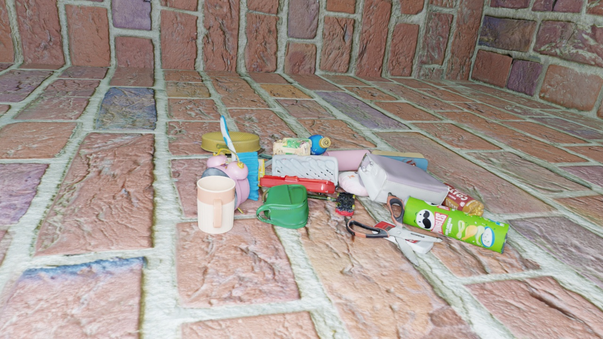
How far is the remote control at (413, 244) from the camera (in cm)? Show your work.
Edge pixels: (375, 225), (430, 250)
Real span across the line of sight ≈ 13.8 cm
Span in pixels = √((430 - 375)² + (250 - 225)²) = 60 px
Focal length ≈ 430 px
Depth = focal length × real span / span in pixels = 430 × 13.8 / 60 = 98.9 cm
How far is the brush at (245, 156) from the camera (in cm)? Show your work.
Edge pixels: (221, 115), (257, 199)
Real span across the line of sight ≈ 25.2 cm
Span in pixels = √((257 - 221)² + (199 - 115)²) = 91 px
Depth = focal length × real span / span in pixels = 430 × 25.2 / 91 = 119.1 cm
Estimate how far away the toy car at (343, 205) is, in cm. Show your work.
Edge pixels: (345, 192), (345, 216)
Real span across the line of sight ≈ 6.2 cm
Span in pixels = 216 - 192 = 24 px
Depth = focal length × real span / span in pixels = 430 × 6.2 / 24 = 111.1 cm
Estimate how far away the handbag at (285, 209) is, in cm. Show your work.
Edge pixels: (256, 212), (308, 212)
Real span across the line of sight ≈ 12.6 cm
Span in pixels = 308 - 256 = 52 px
Depth = focal length × real span / span in pixels = 430 × 12.6 / 52 = 104.2 cm
